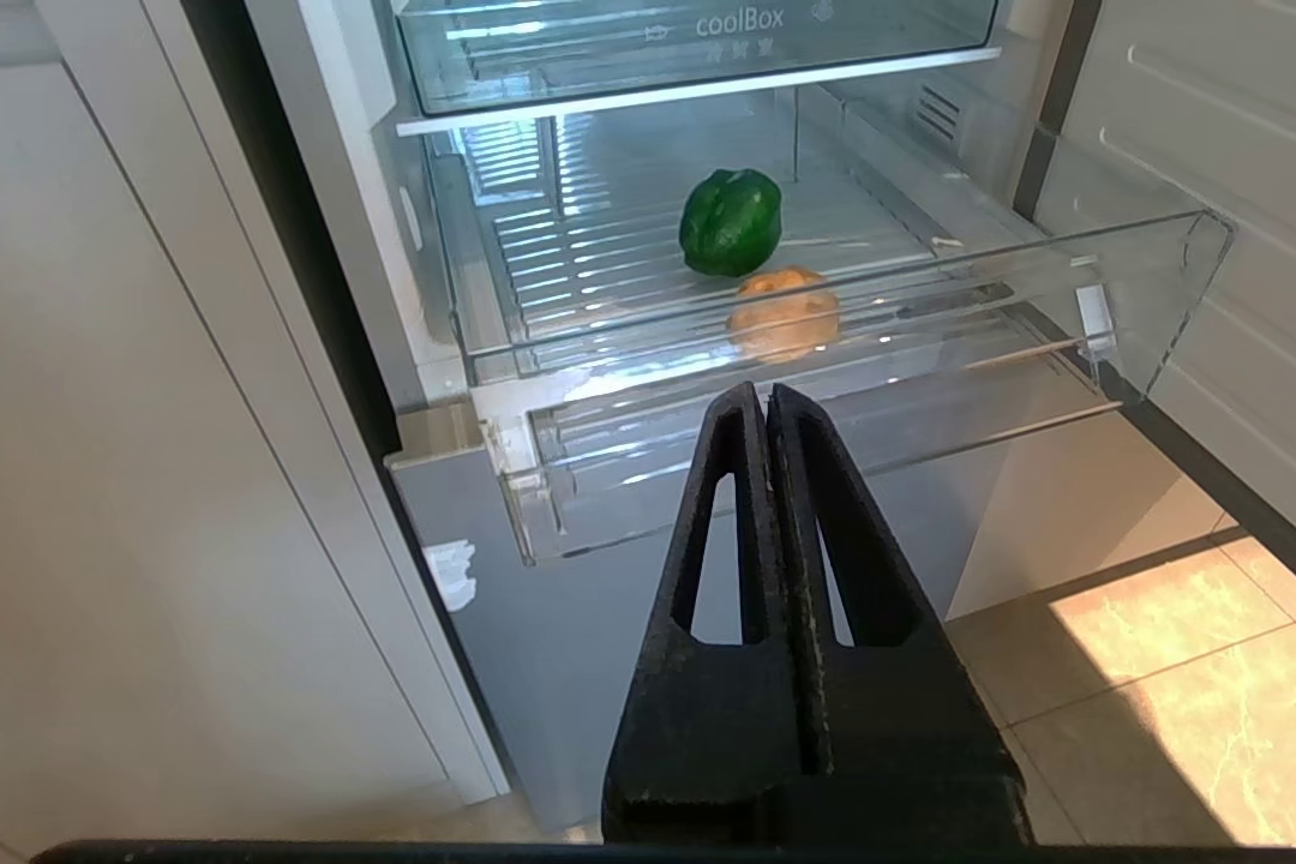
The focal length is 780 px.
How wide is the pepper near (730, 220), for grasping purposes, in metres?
0.080m
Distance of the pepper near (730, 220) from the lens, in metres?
0.606m
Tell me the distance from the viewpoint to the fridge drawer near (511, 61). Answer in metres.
0.517m
